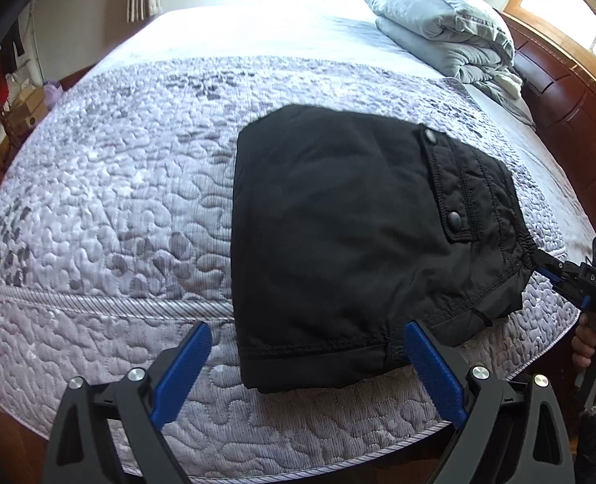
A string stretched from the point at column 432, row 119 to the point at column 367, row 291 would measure 505 millimeters.
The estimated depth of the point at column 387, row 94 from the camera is 478 millimeters.
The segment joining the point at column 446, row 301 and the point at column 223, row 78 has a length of 520 millimeters.
